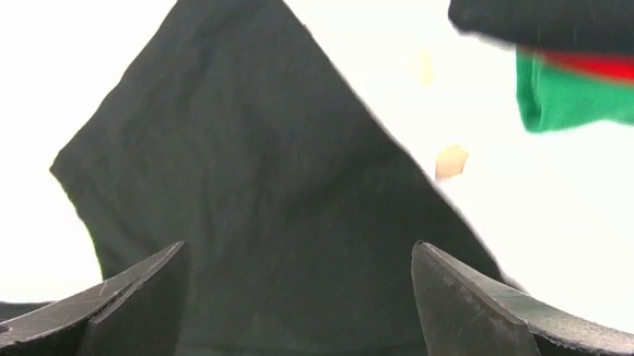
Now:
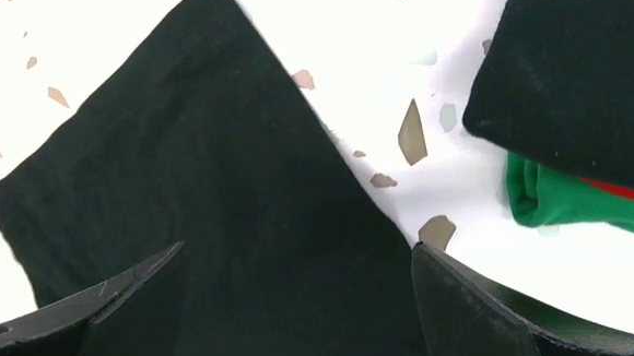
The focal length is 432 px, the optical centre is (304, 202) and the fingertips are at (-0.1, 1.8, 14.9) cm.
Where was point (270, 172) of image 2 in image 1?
[289, 115]
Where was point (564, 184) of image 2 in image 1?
[563, 83]
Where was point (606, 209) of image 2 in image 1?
[605, 103]
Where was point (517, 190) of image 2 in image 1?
[527, 105]
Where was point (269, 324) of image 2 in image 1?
[298, 262]
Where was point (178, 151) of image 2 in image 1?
[208, 103]
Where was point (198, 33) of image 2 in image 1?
out of view
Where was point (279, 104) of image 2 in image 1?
[294, 50]
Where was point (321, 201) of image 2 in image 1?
[339, 138]
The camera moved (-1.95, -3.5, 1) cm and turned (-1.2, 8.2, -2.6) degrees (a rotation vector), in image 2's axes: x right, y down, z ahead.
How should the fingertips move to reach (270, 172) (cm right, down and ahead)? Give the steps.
In image 1: (289, 115)
Lens distortion: small
Corrected for the turn = (289, 115) rotated by (1.2, -8.2, 2.6) degrees = (230, 102)
Shift in y = 102 − 172 = -70 px
Pixels from centre = 102 − 202 = -100 px
Depth = (focal length × move down − pixels from centre × move ahead) ÷ shift = (432 × (-3.5) − (-100) × 1) ÷ (-70) = (-1512 − (-100)) ÷ (-70) = -1412 ÷ (-70) = 20.2 cm
Right of the camera = (x − centre x) × depth ÷ focal length = (270 − 304) × 20.2 ÷ 432 = -1.6 cm
Down from the camera = (y − centre y) × depth ÷ focal length = (172 − 202) × 20.2 ÷ 432 = -1.4 cm
From the fingertips = (right, down, depth) − fingertips = (-1.6, -1.4, 20.2) − (-0.1, 1.8, 14.9) = (-1.5, -3.2, 5.3) cm
Between the fingers? no
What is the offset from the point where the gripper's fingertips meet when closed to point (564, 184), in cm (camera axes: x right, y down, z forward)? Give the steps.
In image 1: (563, 83)
Lens distortion: small
Corrected for the turn = (563, 83) rotated by (1.2, -8.2, 2.6) degrees = (491, 92)
Shift in y = 92 − 184 = -92 px
Pixels from centre = 92 − 202 = -110 px
Depth = (focal length × move down − pixels from centre × move ahead) ÷ shift = (432 × (-3.5) − (-110) × 1) ÷ (-92) = (-1512 − (-110)) ÷ (-92) = -1402 ÷ (-92) = 15.2 cm
Right of the camera ≈ 9.3 cm
Down from the camera ≈ -0.7 cm
From the fingertips = (right, down, depth) − fingertips = (9.3, -0.7, 15.2) − (-0.1, 1.8, 14.9) = (9.4, -2.5, 0.3) cm
Between the fingers? no
